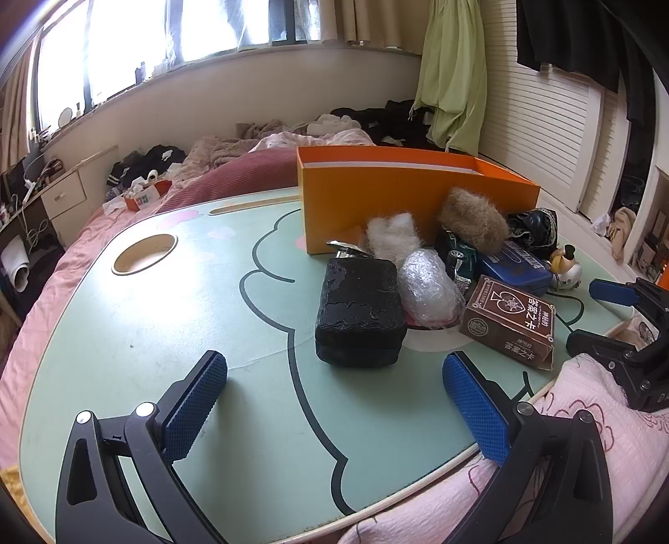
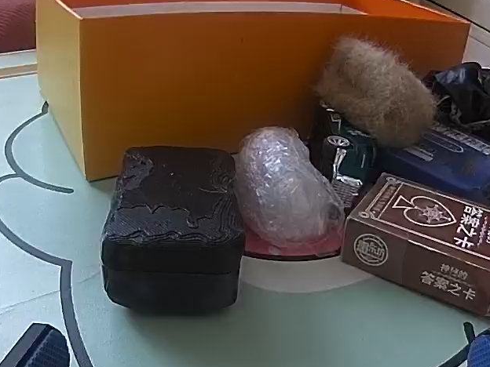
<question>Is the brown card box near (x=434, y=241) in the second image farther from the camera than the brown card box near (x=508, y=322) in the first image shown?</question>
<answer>yep</answer>
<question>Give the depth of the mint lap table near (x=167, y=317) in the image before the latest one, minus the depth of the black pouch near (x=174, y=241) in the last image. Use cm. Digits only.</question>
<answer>2.3</answer>
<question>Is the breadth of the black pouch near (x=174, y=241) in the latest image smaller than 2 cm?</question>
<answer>nope</answer>
